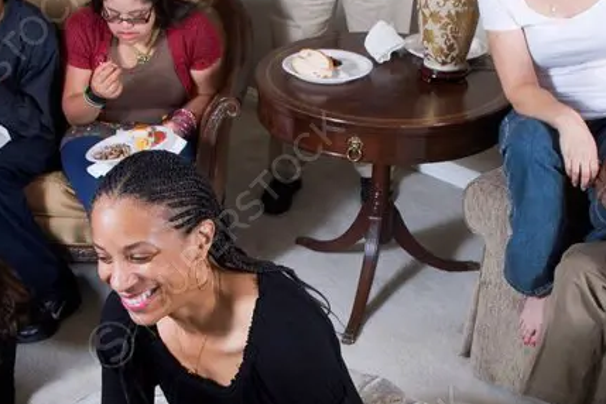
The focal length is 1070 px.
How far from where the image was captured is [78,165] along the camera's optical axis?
2.87 m

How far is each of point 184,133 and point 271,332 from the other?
1.48m

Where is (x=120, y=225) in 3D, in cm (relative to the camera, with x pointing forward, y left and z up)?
(142, 24, -3)

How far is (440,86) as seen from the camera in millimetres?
2822

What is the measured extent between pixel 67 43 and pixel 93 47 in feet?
0.28

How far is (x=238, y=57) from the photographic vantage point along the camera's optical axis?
3.09 meters

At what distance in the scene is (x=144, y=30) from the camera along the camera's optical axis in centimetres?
290

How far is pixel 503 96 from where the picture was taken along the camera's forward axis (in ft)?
9.09

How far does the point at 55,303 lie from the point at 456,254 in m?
1.23

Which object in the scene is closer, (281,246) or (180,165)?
(180,165)

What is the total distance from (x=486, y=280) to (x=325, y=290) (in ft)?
2.05

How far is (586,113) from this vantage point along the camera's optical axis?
2551mm

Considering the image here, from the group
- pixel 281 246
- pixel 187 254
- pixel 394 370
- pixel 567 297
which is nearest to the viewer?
pixel 187 254

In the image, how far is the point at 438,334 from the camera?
2.93m

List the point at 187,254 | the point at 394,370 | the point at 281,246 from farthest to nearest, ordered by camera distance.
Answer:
1. the point at 281,246
2. the point at 394,370
3. the point at 187,254

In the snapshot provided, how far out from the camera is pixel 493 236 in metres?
2.55

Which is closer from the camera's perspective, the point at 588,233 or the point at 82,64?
the point at 588,233

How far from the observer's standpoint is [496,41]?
2551mm

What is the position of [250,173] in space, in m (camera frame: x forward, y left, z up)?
(3.79, 0.18, 0.10)

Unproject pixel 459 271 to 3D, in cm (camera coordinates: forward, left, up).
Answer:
(319, -47, -21)

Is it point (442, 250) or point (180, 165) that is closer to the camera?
point (180, 165)

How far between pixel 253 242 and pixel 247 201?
0.89 feet

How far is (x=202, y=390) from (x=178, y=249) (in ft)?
0.83
